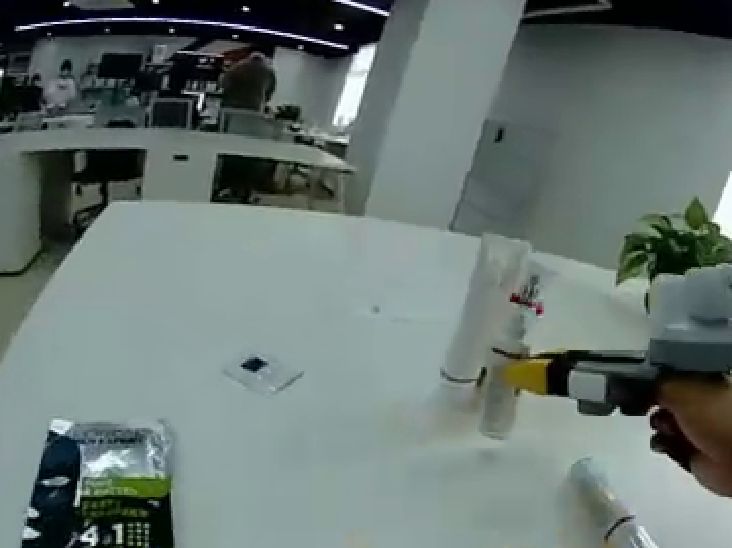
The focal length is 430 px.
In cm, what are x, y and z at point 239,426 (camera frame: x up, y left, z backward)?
(-12.5, 11.1, -34.0)

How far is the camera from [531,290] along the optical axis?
1.348 ft

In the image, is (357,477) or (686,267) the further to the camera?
(686,267)

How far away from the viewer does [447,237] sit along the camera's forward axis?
1242mm

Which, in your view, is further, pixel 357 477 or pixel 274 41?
pixel 274 41

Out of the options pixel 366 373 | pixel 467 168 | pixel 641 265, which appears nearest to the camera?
pixel 366 373

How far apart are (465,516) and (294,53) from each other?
6.607 m

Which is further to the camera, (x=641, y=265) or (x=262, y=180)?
(x=262, y=180)

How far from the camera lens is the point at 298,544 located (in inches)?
9.51

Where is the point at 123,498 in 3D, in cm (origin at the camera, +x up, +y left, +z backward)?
(-14.1, 17.4, -23.4)

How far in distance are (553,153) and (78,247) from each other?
10.641 feet

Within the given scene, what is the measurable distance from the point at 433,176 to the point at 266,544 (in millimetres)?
2858

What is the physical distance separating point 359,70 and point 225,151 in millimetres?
3976

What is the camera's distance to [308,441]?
34.2cm

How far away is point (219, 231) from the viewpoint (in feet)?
2.702

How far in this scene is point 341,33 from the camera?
5712mm

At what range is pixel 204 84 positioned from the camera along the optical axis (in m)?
4.286

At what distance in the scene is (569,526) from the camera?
291mm

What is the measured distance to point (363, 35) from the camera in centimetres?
556.0

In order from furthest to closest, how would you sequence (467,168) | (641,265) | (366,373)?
(467,168) → (641,265) → (366,373)

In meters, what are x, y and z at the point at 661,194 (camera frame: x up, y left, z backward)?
(0.596, -1.804, -2.226)

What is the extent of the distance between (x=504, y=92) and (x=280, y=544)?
408.7 cm

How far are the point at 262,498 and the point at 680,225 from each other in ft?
4.181
